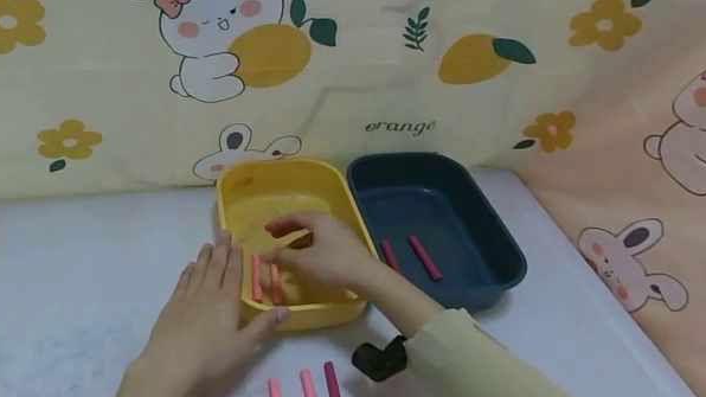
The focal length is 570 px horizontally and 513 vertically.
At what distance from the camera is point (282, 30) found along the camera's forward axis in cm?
54.1

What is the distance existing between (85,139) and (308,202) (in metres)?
0.30

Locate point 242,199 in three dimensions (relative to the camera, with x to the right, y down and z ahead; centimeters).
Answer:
(-14.4, 0.2, 73.1)

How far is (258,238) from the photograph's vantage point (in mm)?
711

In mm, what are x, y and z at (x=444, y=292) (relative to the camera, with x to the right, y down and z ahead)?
(102, 117, 696)

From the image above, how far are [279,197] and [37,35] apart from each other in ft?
1.23

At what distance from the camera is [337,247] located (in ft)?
1.84

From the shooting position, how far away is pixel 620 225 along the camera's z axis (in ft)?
2.35

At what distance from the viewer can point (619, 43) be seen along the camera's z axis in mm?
647

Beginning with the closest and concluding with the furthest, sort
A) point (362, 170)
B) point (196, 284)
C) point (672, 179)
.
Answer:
point (196, 284), point (672, 179), point (362, 170)

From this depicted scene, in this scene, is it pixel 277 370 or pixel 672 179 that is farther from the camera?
pixel 672 179

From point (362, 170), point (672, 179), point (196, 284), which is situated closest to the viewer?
point (196, 284)

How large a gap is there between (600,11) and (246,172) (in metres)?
0.46

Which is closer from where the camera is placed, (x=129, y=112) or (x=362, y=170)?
(x=129, y=112)

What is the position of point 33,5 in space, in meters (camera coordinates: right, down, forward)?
(-0.280, -0.185, 0.446)

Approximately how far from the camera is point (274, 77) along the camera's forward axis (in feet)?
1.96

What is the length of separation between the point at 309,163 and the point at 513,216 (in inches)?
11.68

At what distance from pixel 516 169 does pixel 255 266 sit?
0.43 m

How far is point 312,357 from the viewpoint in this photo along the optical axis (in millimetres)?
601

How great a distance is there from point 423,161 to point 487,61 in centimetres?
24.3

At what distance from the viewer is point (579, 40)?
0.66 metres

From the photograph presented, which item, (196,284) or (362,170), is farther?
(362,170)

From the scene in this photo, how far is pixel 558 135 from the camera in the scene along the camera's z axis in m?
0.79
